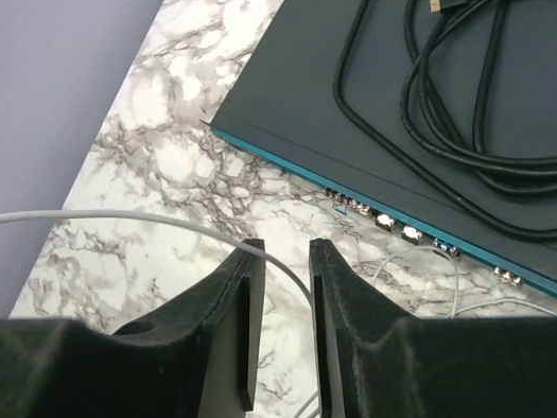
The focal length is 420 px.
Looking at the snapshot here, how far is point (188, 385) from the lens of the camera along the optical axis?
0.201ft

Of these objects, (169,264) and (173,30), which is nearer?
(169,264)

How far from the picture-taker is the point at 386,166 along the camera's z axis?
287 millimetres

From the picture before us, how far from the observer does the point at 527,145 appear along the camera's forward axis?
23.6 centimetres

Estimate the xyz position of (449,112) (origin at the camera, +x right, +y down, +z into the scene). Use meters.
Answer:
(0.114, -0.064, 0.270)

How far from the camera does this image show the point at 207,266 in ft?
1.35

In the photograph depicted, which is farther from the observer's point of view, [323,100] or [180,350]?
[323,100]

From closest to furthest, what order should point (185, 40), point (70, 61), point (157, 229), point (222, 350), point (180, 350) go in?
point (180, 350)
point (222, 350)
point (157, 229)
point (185, 40)
point (70, 61)

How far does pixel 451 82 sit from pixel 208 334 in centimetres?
26.6

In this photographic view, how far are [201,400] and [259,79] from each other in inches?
14.09

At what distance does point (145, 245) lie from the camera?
0.47 meters

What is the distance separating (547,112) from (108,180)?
0.50 m

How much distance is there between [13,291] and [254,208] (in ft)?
1.43

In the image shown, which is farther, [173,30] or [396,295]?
[173,30]

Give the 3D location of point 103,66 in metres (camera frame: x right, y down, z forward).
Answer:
(-0.268, -0.219, 0.645)

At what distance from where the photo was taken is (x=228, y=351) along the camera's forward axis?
3.51 inches

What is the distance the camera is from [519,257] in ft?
0.73

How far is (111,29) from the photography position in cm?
64.3

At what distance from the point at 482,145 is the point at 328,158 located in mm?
112

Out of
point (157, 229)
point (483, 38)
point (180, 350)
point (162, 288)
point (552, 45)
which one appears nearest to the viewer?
point (180, 350)

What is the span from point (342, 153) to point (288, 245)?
10.0cm

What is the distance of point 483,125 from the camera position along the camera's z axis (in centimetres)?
24.9

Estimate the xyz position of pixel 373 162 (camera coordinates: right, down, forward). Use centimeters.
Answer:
(6.8, -3.3, 29.3)
